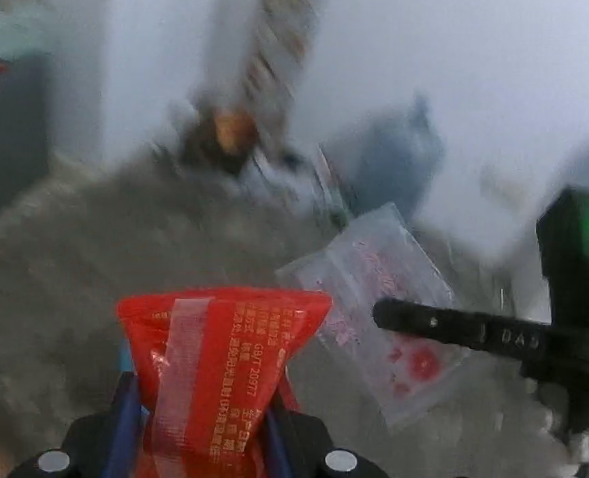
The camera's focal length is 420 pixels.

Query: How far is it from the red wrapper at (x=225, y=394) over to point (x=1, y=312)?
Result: 0.92 m
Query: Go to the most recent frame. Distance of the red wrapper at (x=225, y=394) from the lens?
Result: 0.10 m
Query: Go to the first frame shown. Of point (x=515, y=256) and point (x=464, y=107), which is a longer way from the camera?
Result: Point (x=515, y=256)
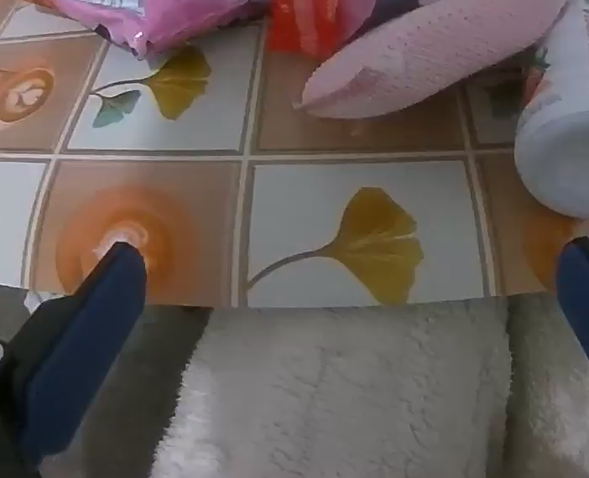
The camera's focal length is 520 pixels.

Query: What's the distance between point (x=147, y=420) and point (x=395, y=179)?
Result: 0.15 m
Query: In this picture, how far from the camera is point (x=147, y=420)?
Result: 0.20 m
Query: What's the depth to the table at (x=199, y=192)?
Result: 0.23 m
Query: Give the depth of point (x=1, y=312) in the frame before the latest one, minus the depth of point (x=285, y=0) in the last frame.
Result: 0.53 m
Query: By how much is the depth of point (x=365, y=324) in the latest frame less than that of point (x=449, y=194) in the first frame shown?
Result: 1.31 m
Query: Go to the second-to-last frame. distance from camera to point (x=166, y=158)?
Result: 1.43 m
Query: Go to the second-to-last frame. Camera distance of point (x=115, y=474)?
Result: 0.07 m
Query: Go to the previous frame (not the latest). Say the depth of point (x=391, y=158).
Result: 1.30 m
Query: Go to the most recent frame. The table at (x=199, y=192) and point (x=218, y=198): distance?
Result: 0.01 m
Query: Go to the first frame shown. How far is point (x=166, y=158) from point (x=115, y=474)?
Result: 1.46 m
